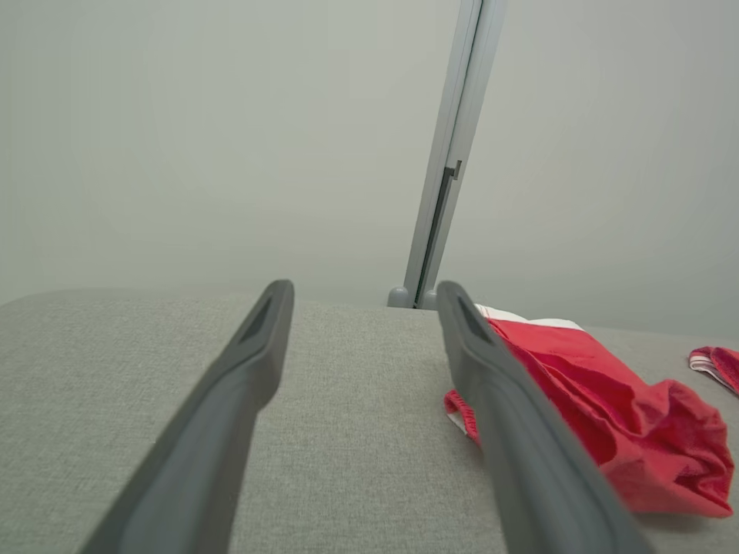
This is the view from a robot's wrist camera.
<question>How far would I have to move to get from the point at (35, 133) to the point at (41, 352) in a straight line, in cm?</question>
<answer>They're about 52.5 centimeters apart.</answer>
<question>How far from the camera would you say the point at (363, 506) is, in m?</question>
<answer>It's about 0.227 meters away.</answer>
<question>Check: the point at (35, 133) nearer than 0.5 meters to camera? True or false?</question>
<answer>false</answer>
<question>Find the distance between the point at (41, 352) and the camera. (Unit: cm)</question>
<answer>32.5 centimeters or so.</answer>
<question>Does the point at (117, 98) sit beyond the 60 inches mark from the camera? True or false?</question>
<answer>false</answer>
